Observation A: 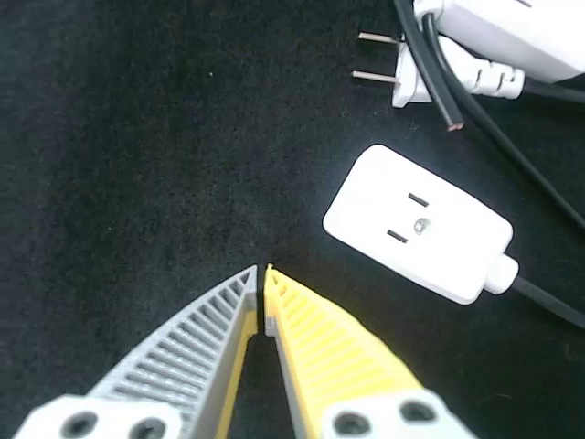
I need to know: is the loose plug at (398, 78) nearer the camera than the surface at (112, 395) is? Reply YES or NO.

NO

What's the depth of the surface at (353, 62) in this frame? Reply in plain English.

I'd say 0.130 m.

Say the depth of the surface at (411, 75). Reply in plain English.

About 0.121 m from the camera.

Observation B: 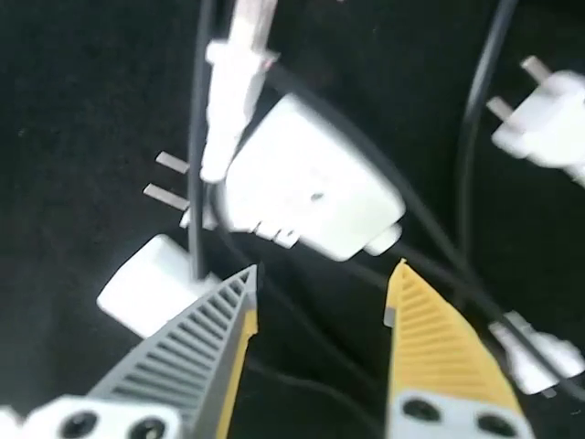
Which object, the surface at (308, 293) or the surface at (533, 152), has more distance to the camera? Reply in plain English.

That would be the surface at (308, 293).

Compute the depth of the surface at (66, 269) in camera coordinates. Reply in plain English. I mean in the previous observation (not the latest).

The surface at (66, 269) sits about 0.128 m away.

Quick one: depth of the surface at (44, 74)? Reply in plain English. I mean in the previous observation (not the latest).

About 0.127 m.

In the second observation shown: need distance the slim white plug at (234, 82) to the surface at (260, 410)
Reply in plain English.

Best guess: 0.160 m.

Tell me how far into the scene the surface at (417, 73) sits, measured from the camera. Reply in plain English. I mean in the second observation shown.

0.121 m.

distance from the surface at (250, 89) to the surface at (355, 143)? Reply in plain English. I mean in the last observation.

Around 0.034 m.

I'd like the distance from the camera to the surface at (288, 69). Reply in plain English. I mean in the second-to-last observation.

It's 0.130 m away.

